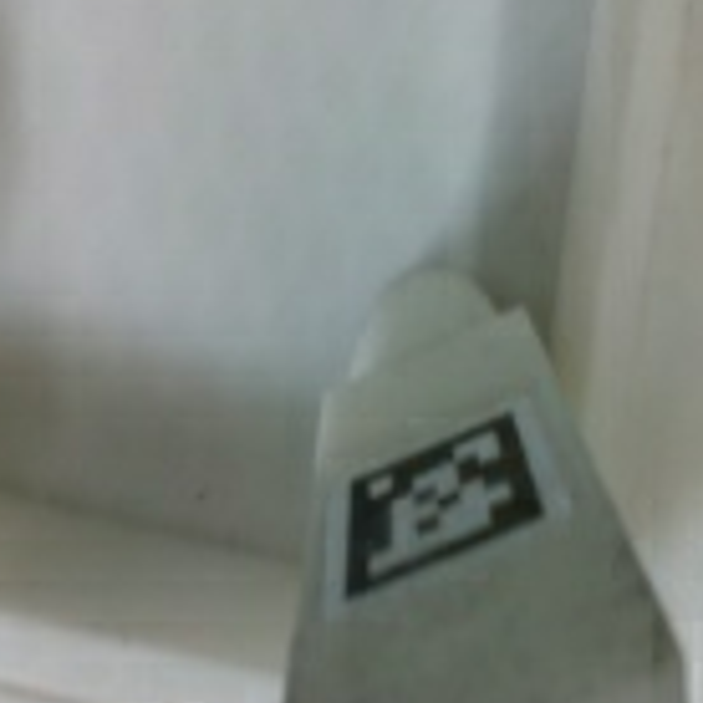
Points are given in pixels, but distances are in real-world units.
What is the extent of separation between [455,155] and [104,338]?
65mm

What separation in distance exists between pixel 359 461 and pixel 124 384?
0.207 ft

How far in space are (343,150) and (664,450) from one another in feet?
0.199

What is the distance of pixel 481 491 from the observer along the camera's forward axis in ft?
0.275

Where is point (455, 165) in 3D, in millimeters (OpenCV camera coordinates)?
(18, -18, 141)

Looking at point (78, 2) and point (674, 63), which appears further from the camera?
point (78, 2)

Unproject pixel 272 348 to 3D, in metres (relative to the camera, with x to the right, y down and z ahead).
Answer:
(-0.014, 0.000, 0.146)

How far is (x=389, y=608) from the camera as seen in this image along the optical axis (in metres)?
0.074

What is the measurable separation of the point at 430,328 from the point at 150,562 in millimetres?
55

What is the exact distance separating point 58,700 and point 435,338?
0.222 feet

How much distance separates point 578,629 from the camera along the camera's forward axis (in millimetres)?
61

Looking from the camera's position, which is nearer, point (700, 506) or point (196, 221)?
point (700, 506)

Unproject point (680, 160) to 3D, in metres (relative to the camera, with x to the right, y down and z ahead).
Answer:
(0.048, -0.016, 0.115)

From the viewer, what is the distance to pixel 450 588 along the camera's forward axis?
2.85 inches

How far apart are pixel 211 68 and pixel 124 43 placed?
0.014m

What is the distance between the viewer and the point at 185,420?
0.488 ft

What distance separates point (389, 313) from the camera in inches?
5.49

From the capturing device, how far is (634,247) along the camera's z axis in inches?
4.58

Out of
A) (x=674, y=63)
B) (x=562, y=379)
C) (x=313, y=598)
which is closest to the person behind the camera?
(x=313, y=598)

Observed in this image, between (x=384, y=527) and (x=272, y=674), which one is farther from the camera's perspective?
(x=272, y=674)

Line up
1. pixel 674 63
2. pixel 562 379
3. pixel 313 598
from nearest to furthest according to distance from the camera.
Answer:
pixel 313 598 < pixel 674 63 < pixel 562 379

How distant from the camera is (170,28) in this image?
13.9 centimetres

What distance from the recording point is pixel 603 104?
126 mm
